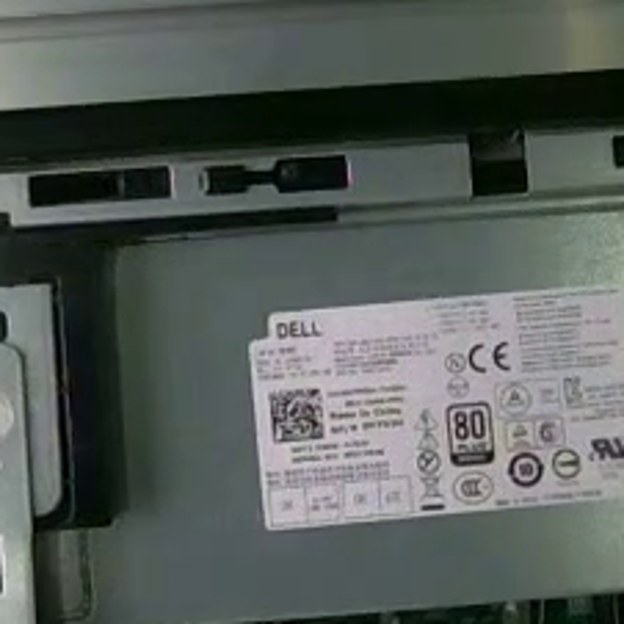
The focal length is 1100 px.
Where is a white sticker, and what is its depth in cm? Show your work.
Position in the image: (429, 407)
Endpoints: (440, 298), (459, 513)
Span in the image = √((459 - 440)² + (513 - 298)²) = 216 px
Physical span ≈ 4.2 cm
Distance = focal length · physical span / span in the image = 1100 · 4.2 / 216 = 21.4 cm
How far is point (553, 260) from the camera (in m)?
0.217
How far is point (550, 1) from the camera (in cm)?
38.2
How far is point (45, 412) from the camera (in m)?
0.202
